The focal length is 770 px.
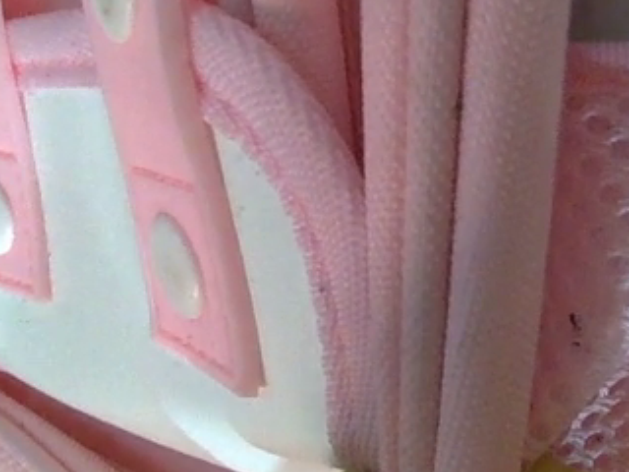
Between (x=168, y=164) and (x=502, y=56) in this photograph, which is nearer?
(x=502, y=56)

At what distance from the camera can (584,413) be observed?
8.4cm

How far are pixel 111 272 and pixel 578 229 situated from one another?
7.0cm

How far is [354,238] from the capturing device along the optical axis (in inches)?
3.12

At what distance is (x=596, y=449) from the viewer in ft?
0.272

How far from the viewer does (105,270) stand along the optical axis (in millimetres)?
118

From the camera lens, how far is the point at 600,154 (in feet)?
0.245

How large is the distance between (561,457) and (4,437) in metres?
0.117

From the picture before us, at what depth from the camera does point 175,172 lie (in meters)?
0.094

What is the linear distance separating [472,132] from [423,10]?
1.1cm

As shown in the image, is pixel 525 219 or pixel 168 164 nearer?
pixel 525 219

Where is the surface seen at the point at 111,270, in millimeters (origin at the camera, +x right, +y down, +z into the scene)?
(-29, 5, 117)

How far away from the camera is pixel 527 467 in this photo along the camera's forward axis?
8.1 cm

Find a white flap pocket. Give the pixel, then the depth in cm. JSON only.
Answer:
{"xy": [101, 315], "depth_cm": 12.2}

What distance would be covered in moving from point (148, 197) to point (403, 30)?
0.047 metres

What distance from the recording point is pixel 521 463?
0.073 metres

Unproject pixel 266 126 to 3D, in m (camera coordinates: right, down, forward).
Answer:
(-0.005, -0.012, 0.082)

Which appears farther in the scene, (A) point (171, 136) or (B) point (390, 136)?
(A) point (171, 136)
